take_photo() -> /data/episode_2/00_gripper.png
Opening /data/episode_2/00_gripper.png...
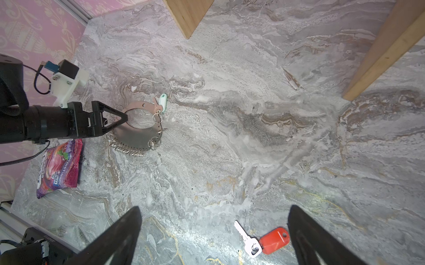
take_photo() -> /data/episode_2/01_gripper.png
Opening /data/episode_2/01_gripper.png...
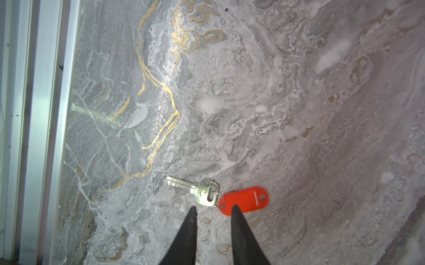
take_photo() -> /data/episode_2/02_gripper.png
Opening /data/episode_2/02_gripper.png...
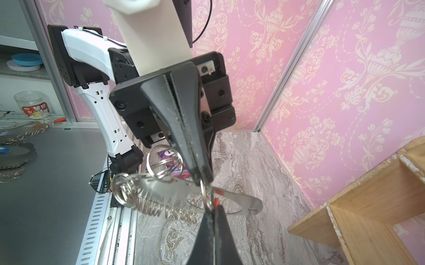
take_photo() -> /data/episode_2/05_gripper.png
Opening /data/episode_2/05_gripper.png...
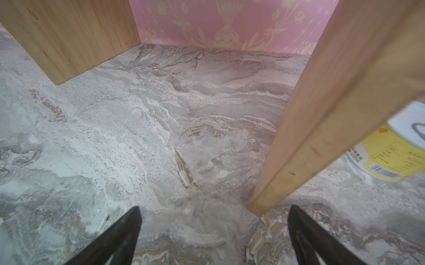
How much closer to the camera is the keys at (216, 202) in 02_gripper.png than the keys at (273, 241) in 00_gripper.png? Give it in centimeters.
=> 13.1
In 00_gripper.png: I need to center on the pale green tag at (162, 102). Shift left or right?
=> left
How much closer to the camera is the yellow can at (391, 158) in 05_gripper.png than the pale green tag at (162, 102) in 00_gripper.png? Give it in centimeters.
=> 21.3
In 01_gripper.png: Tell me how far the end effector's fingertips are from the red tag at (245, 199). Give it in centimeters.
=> 6.1
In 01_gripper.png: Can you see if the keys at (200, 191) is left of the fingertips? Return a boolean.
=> true
